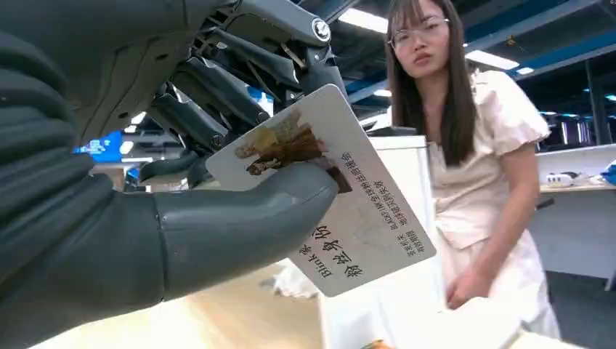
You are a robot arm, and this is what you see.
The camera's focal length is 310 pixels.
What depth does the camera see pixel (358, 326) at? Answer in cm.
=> 33.3
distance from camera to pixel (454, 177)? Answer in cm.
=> 66.7
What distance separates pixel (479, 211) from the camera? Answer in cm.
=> 66.4
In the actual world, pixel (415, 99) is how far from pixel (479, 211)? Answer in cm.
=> 28.0
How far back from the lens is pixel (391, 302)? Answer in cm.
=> 35.1
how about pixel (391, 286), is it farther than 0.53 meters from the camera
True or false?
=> False.
